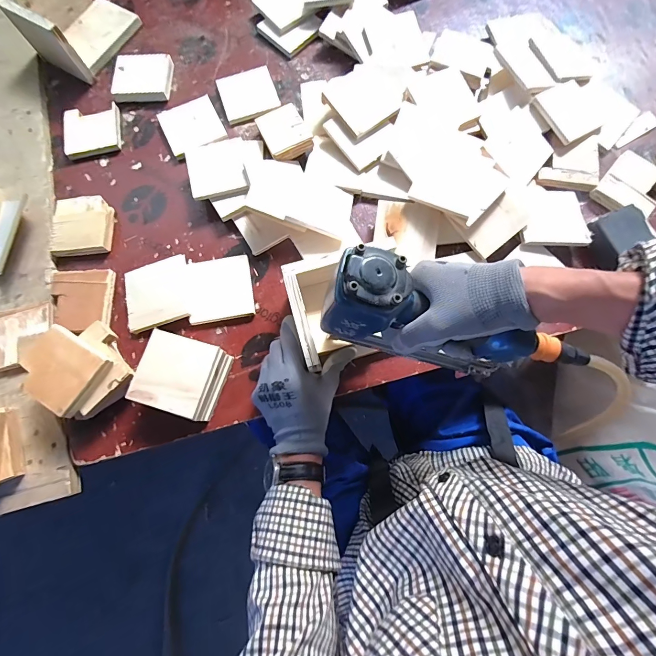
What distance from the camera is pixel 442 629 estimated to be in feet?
0.743

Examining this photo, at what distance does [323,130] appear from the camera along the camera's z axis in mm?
551

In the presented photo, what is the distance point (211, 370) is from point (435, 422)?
0.354m

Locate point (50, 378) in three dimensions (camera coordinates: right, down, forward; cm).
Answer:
(-33.5, 6.1, 42.8)

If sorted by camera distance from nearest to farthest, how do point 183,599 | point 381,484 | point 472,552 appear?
1. point 472,552
2. point 381,484
3. point 183,599

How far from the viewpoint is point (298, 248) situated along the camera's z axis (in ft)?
1.711

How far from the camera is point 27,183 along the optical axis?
557 mm

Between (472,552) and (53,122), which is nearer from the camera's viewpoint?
(472,552)

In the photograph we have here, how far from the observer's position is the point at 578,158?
0.538 meters

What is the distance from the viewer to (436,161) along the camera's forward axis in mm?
520

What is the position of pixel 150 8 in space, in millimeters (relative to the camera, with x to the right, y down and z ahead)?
(-325, -583, 648)

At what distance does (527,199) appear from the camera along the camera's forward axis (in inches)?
20.23

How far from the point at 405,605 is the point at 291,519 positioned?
0.433 ft

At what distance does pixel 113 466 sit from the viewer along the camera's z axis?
3.426 ft

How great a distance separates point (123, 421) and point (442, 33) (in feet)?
2.568

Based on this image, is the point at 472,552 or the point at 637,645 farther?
the point at 472,552

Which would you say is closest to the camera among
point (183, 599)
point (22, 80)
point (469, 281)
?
point (469, 281)

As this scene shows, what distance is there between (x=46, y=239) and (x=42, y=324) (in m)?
0.144

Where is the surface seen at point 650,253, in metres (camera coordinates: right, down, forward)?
(0.226, -0.052, 0.248)

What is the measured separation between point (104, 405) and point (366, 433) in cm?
70.8

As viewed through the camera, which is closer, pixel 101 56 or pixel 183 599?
pixel 101 56

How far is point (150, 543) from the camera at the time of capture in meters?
1.019

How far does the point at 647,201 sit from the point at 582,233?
12.6 centimetres
